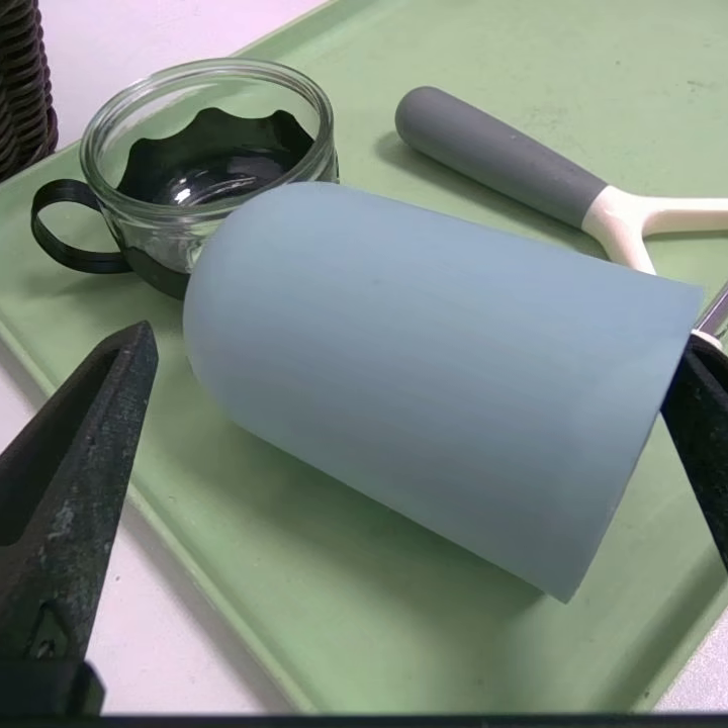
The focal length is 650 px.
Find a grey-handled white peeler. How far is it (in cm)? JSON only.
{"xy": [448, 127], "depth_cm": 23.4}
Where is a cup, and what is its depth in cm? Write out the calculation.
Location: (213, 132)
Edge pixels: (61, 263), (306, 76)
Apparent span = √((306 - 61)² + (263 - 76)²) = 308 px
Actual span ≈ 10.2 cm
Distance = focal length × actual span / apparent span = 650 × 10.2 / 308 = 21.5 cm
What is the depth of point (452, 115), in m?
0.235
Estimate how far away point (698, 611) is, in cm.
15.5
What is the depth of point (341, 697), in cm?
15.2
